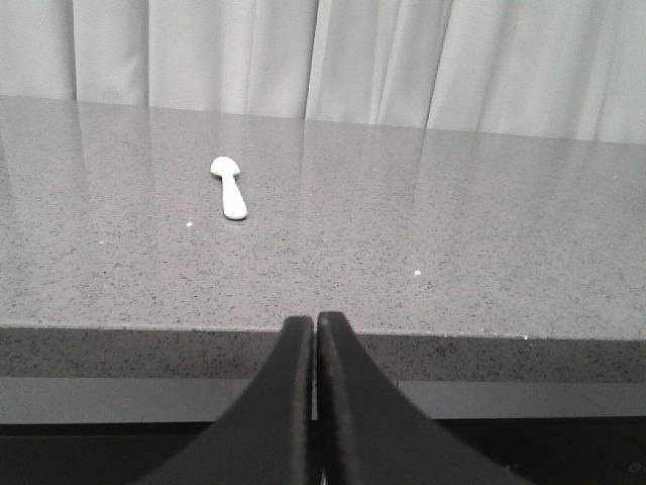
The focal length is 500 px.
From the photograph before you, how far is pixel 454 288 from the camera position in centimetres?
39.0

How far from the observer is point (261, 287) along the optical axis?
36.4 centimetres

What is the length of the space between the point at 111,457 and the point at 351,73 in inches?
28.37

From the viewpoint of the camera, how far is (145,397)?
33.7 centimetres

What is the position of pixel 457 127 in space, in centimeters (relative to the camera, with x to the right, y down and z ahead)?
(27.4, -17.6, 94.2)

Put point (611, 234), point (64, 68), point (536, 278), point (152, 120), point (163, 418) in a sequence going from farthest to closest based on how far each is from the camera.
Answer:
point (64, 68) > point (152, 120) > point (611, 234) > point (536, 278) > point (163, 418)

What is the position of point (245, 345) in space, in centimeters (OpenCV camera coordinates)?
(-4.2, 7.9, 32.1)

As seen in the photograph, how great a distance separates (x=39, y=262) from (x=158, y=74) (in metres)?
0.569

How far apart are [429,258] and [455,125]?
573 mm

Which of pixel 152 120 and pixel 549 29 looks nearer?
pixel 152 120

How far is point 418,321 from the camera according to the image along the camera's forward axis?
34.3 centimetres

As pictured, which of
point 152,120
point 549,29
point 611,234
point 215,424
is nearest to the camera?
point 215,424

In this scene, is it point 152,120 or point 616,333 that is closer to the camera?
point 616,333

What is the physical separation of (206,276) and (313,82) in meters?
0.594

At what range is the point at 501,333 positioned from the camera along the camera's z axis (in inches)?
13.36

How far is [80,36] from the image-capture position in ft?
2.701

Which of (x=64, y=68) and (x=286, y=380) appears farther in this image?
(x=64, y=68)

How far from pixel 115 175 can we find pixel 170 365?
0.293 metres

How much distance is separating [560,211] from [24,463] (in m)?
0.563

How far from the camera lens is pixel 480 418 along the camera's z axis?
383 millimetres

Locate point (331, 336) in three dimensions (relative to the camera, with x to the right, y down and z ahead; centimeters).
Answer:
(0.4, 2.4, 10.4)

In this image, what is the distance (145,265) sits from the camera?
37.8cm

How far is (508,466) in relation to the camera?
16.13 inches
